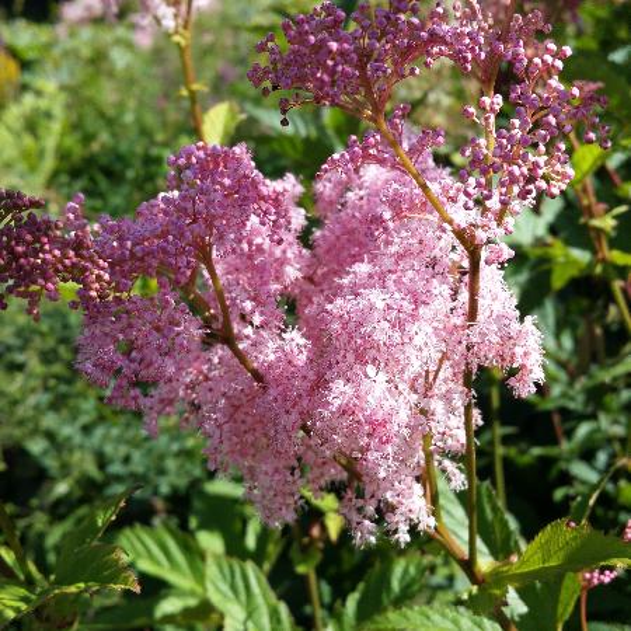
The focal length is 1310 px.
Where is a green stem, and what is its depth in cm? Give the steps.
Pixel: (469, 414)
Opposite edges: (471, 251), (471, 565)
Size in pixels = 565 - 251 = 314 px
Real size ≈ 9.7 cm
Depth = focal length × real size / size in pixels = 1310 × 9.7 / 314 = 40.5 cm
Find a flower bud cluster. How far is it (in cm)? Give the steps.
Pixel: (529, 135)
Opposite edges: (471, 209), (570, 51)
Size in pixels = √((570 - 471)² + (209 - 51)²) = 186 px
Real size ≈ 5.7 cm
Depth = focal length × real size / size in pixels = 1310 × 5.7 / 186 = 40.1 cm
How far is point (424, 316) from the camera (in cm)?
41.0
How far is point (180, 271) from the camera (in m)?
0.412
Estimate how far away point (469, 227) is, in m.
0.400
